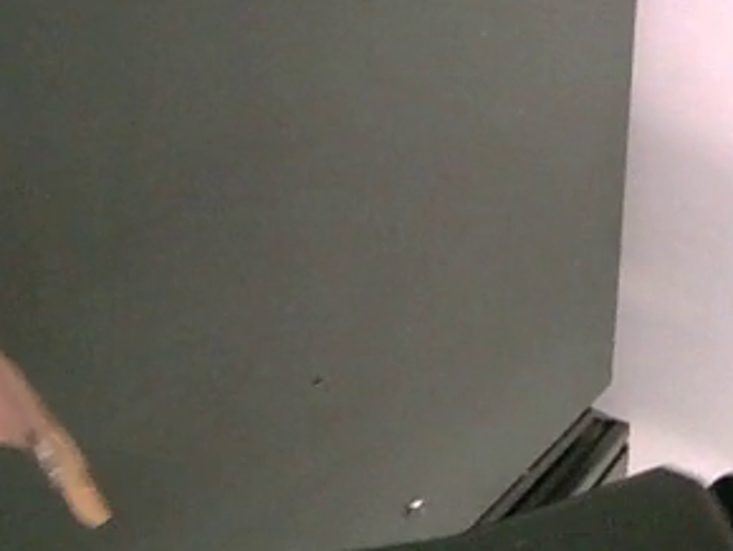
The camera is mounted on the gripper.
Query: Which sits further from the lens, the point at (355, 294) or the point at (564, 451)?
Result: the point at (564, 451)
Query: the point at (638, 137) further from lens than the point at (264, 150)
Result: yes
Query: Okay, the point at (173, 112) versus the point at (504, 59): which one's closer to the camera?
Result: the point at (173, 112)
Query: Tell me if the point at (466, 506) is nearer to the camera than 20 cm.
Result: no
